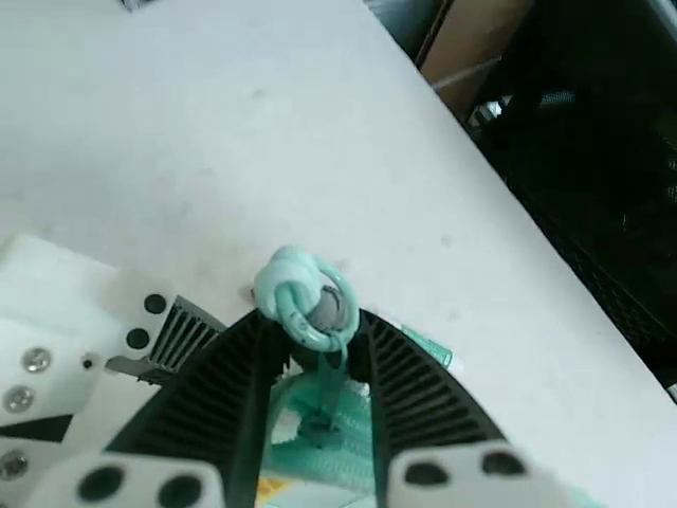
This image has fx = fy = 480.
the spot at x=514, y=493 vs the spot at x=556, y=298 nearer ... spot at x=514, y=493
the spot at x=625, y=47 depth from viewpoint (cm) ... 47.4
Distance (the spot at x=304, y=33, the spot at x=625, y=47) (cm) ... 33.7
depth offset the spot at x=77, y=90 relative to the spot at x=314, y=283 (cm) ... 28.4
